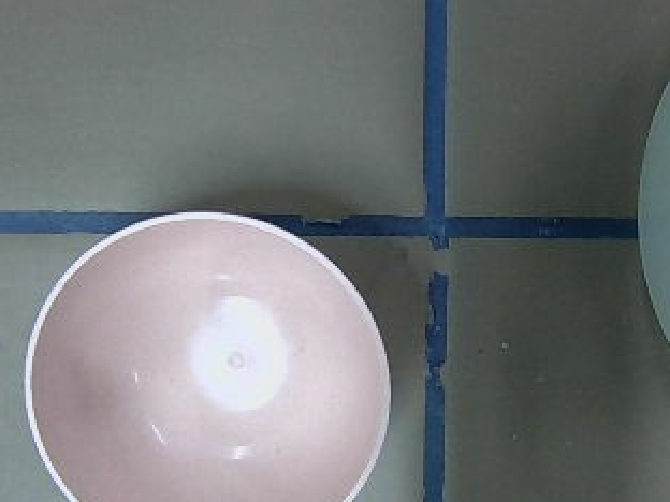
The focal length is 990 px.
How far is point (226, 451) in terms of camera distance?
46.6 cm

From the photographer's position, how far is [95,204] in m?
0.472

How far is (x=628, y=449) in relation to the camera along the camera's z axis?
1.539 feet

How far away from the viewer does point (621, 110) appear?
454 millimetres

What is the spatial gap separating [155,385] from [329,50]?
0.173 meters

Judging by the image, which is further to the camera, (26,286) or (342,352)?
(26,286)

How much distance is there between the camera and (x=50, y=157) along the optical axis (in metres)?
0.471

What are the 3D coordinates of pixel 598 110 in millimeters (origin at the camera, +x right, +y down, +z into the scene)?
(121, -65, 455)

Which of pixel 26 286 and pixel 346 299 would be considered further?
pixel 26 286

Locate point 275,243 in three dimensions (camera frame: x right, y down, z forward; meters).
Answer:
(-0.024, -0.003, 0.422)

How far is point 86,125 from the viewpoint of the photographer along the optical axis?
46.9cm

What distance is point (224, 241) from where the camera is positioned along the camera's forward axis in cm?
43.2

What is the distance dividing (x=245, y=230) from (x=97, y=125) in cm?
9.9

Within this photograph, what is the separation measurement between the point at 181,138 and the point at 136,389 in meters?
0.117

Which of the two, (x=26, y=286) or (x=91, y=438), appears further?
(x=26, y=286)

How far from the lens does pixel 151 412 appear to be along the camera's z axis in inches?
18.35

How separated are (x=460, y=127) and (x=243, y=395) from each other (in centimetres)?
16.0

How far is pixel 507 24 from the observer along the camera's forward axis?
1.487ft

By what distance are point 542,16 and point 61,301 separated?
0.243 m

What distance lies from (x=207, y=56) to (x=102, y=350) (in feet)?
0.460

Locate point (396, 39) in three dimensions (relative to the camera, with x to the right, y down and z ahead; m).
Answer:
(0.028, -0.095, 0.457)
